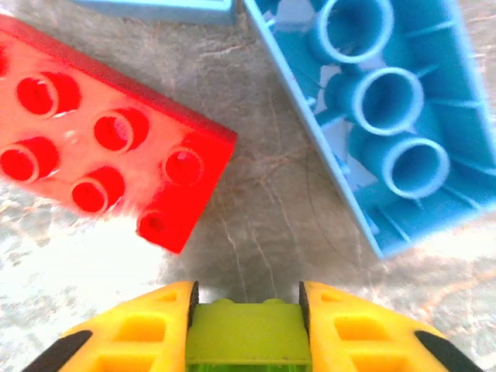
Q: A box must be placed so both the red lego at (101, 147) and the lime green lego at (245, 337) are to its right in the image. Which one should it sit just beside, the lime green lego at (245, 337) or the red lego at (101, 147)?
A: the red lego
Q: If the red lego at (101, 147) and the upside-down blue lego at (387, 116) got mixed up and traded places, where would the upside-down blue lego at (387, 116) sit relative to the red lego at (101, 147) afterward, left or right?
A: left
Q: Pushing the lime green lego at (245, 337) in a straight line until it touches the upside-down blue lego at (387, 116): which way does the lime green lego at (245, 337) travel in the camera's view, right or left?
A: right
